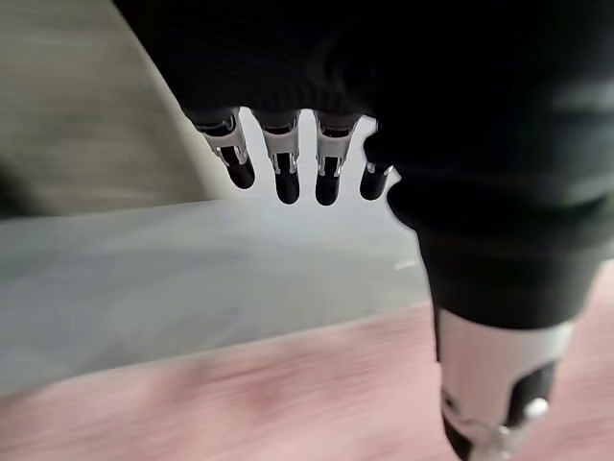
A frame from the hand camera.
Work out how far the spot at <493, 357> is from the spot at <169, 103>. Measure in m.
approx. 0.191 m
Next: the spot at <245, 421> or the spot at <591, 96>, which is closer to the camera?
the spot at <591, 96>
camera to the spot at <534, 234> distance pls
Measure in m.
approx. 0.049 m
Estimate how far from the lens the spot at <484, 358> is. Measure in m.
approx. 0.063 m
camera distance: the spot at <493, 357> less than the spot at <169, 103>? Yes or no?
yes
Let me check the distance from the spot at <484, 358> to the spot at <540, 141>. Measure in m.
approx. 0.043 m
